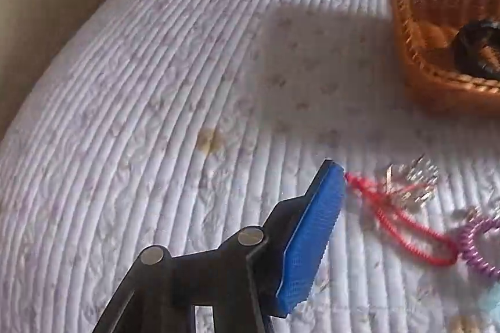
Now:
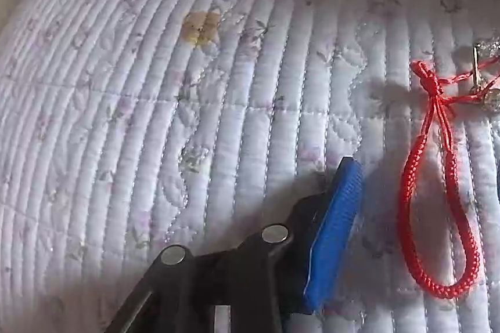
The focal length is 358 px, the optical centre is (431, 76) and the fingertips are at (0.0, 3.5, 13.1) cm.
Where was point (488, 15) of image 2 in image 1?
[401, 145]
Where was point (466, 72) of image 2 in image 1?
[382, 184]
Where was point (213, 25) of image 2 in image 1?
[220, 141]
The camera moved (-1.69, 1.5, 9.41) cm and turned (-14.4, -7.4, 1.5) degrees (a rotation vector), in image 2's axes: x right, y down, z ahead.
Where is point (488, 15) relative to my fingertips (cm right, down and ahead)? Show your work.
In image 1: (401, 145)
Lens distortion: small
Corrected for the turn = (401, 145) rotated by (14.4, 7.4, -1.5) degrees = (448, 54)
Shift in x = 448 - 488 = -40 px
Pixels from centre = 448 - 431 = 17 px
Depth = (focal length * move right - pixels from centre * move ahead) / shift = (358 * (-1.69) - 17 * 9.41) / (-40) = (-605.02 - 159.97) / (-40) = -764.99 / (-40) = 19.1 cm
Right of the camera = (x - centre x) * depth / focal length = (488 - 431) * 19.1 / 358 = 3.0 cm
Down from the camera = (y - centre y) * depth / focal length = (15 - 76) * 19.1 / 358 = -3.3 cm
Offset = (right, down, depth) - fingertips = (3.0, -3.3, 19.1) - (0.0, 3.5, 13.1) = (3.0, -6.8, 6.0) cm
Would closing now pinch that exact spot? no
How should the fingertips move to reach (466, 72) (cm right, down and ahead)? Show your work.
In image 1: (382, 184)
Lens distortion: too large to triangulate
Depth by eye: about 16.0 cm
Right of the camera = (x - centre x) * depth / focal length = (466 - 431) * 16.0 / 358 = 1.6 cm
Down from the camera = (y - centre y) * depth / focal length = (72 - 76) * 16.0 / 358 = -0.2 cm
Offset = (right, down, depth) - fingertips = (1.6, -0.2, 16.0) - (0.0, 3.5, 13.1) = (1.6, -3.7, 2.9) cm
Would closing now pinch that exact spot? no
